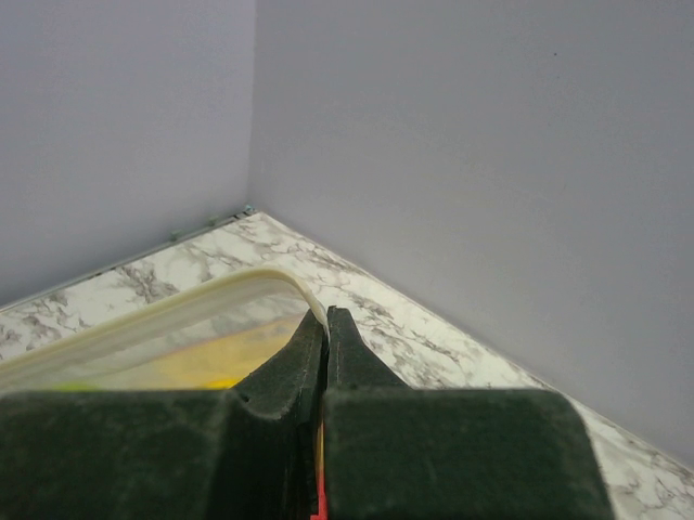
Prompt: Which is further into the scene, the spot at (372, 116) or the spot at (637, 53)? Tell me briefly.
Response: The spot at (372, 116), I'd say.

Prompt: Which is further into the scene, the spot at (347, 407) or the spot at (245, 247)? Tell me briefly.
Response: The spot at (245, 247), I'd say.

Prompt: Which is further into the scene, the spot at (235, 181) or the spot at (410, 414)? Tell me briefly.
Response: The spot at (235, 181), I'd say.

